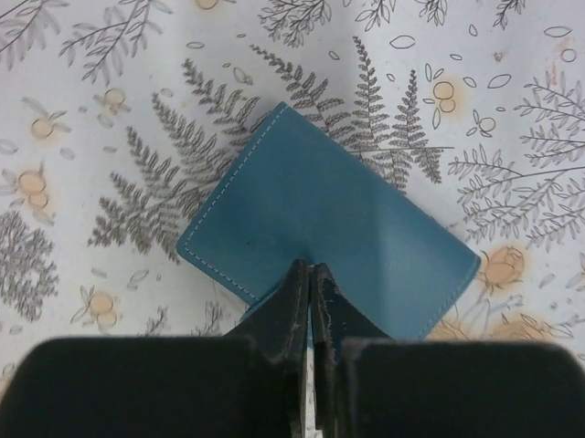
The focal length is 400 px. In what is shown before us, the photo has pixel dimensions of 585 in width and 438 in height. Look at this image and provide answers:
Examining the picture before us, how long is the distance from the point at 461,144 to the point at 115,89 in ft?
0.489

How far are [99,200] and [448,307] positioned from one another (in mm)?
156

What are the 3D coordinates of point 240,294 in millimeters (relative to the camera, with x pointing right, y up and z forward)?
(-21, -30, 161)

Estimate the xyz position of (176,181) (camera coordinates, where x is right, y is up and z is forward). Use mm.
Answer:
(-50, 16, 173)

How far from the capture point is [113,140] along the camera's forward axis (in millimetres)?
172

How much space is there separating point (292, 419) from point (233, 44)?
0.151 metres

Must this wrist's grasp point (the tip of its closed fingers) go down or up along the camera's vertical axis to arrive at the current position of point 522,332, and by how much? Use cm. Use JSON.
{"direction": "down", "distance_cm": 3.3}

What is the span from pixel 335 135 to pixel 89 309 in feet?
0.440

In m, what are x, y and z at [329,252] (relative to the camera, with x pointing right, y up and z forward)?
(0.015, -0.013, 0.157)

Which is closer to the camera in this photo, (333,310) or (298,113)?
(333,310)

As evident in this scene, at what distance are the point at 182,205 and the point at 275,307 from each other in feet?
0.304

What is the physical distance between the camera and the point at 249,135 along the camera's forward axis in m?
0.170

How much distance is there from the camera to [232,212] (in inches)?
6.12

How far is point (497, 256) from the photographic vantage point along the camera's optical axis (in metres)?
0.174

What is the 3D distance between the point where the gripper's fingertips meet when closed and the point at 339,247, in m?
0.016

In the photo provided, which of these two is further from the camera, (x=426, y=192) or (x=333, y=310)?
(x=426, y=192)

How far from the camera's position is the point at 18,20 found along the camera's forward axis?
0.167 m

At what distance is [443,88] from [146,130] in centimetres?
12.8

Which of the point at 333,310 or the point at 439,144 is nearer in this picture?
the point at 333,310

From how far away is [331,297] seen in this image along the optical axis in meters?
0.104

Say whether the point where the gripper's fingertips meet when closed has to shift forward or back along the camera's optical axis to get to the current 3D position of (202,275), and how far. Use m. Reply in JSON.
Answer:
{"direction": "forward", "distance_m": 0.029}

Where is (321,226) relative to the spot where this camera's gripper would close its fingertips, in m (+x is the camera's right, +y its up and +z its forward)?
(0.004, 0.017, 0.007)

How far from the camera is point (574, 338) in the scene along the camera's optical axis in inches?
6.97

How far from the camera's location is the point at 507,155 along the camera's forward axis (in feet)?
0.553

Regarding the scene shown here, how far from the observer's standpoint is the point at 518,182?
17.0cm
